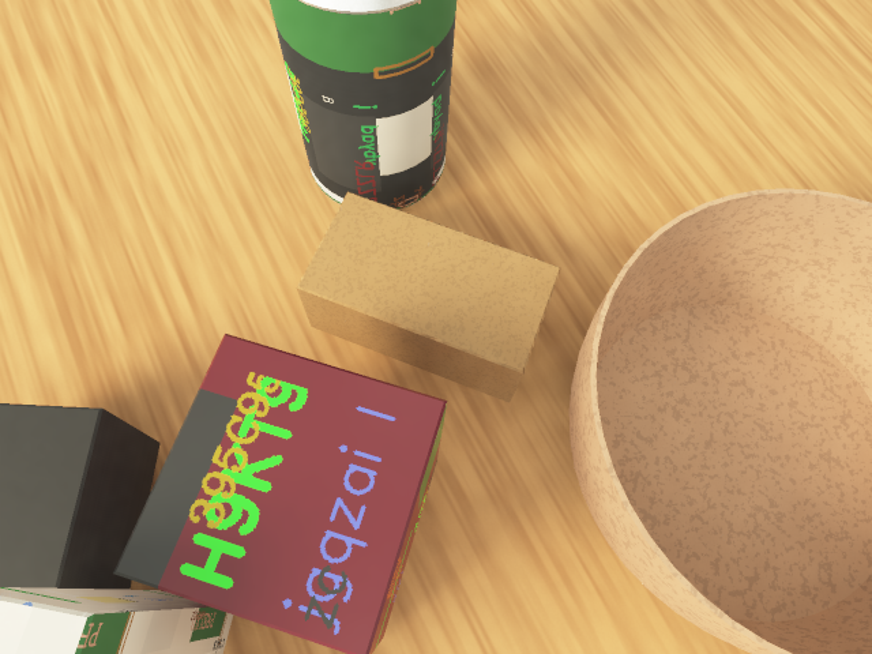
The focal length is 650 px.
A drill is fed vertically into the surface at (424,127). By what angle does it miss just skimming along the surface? 0°
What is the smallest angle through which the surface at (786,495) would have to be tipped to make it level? 0°
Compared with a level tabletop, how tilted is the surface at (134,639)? 90°
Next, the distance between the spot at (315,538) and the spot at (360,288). 10.9 centimeters
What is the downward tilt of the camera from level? 68°
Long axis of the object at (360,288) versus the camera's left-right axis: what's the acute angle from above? 21°
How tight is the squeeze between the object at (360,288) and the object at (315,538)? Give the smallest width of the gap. 3.5 centimeters
